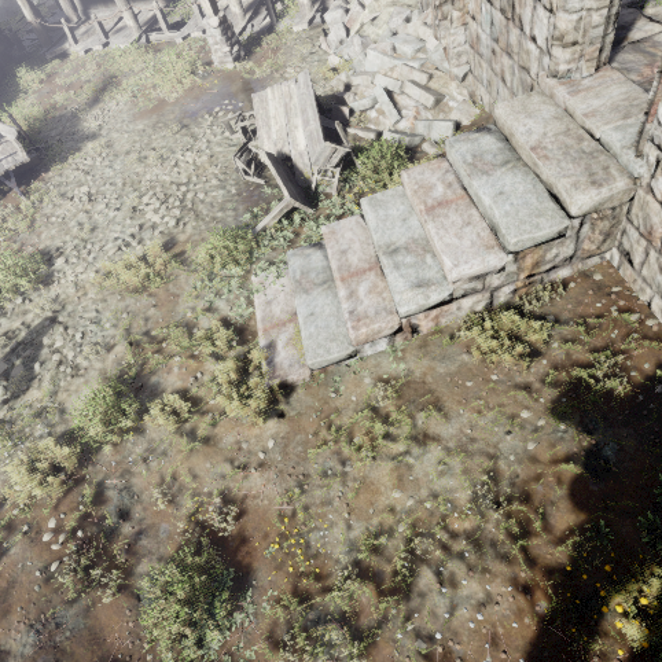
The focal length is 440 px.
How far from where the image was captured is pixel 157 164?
11373mm

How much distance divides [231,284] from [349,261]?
2.34m

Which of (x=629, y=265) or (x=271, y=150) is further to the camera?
(x=271, y=150)

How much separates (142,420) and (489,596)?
5330 millimetres

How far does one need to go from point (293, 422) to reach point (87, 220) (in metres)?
7.57

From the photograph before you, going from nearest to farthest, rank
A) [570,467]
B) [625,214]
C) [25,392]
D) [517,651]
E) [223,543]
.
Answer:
[517,651] < [570,467] < [625,214] < [223,543] < [25,392]

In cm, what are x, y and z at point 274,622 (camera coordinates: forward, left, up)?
(507, 66, -345)

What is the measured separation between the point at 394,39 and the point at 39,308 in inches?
372

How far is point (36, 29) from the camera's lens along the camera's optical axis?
17959 millimetres

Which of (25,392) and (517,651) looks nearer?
(517,651)

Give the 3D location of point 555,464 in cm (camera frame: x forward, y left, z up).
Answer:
(465, -250, -149)

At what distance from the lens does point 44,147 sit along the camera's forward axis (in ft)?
44.1

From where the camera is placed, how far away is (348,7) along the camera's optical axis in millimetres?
13537

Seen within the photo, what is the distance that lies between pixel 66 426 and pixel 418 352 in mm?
5590

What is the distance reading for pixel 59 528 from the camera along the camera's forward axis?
20.2ft

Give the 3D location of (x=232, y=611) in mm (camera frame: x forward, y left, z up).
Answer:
(5326, 1197, -3468)

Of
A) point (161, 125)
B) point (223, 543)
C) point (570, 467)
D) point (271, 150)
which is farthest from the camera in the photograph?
point (161, 125)

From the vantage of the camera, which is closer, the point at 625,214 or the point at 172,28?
the point at 625,214

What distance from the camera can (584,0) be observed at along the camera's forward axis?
524cm

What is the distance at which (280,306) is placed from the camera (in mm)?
7415

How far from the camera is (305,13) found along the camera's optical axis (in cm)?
1399

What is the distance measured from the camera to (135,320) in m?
8.13

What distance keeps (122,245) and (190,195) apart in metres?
1.81
